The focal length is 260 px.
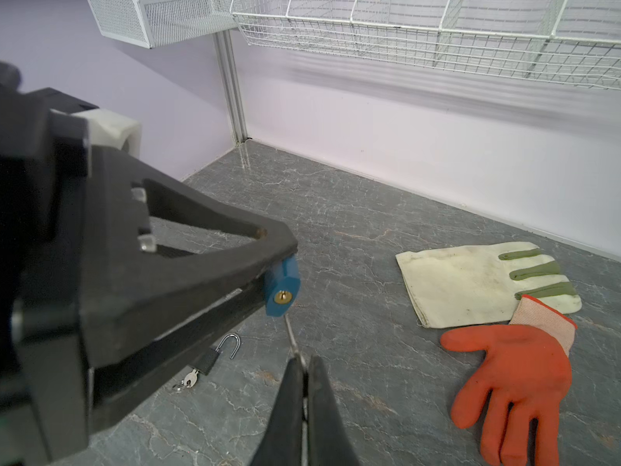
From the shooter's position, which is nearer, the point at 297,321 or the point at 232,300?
the point at 232,300

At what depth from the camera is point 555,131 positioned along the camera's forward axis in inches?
17.38

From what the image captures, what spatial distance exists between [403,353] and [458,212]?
32.6 centimetres

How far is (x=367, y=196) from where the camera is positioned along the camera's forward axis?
23.22 inches

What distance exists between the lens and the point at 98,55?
18.13 inches

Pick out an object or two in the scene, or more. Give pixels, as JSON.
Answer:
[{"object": "thin silver key", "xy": [292, 334]}]

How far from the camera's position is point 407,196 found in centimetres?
58.7

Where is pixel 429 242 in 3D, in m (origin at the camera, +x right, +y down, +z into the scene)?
(0.219, 0.015, 0.494)

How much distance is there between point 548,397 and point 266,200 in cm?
51.8

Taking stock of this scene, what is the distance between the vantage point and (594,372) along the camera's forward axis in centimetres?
34.3

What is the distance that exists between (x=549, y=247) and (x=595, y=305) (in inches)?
4.16

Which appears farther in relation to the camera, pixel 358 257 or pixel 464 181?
pixel 464 181

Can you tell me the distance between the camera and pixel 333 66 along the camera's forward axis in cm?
57.0

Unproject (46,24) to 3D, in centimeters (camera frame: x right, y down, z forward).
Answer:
(-42.2, -31.2, 39.3)

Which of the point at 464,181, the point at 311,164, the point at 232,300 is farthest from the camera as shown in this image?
the point at 311,164

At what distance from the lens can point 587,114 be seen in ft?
1.351

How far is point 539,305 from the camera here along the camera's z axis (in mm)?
378

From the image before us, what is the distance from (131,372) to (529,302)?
475mm
